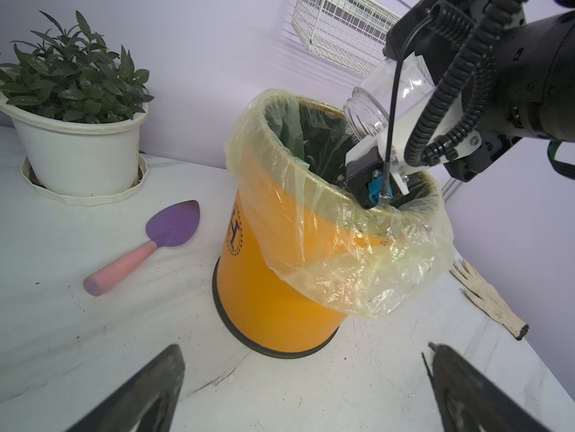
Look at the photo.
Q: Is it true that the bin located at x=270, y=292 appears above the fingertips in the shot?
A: Yes.
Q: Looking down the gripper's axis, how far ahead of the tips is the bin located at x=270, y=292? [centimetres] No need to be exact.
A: About 15 cm.
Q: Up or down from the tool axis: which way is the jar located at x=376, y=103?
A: The gripper should go up.
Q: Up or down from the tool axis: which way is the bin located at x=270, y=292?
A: Go down.
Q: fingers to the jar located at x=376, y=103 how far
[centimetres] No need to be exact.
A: Roughly 17 cm.
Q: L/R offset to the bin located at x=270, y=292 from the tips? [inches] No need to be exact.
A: Probably 2 in left.
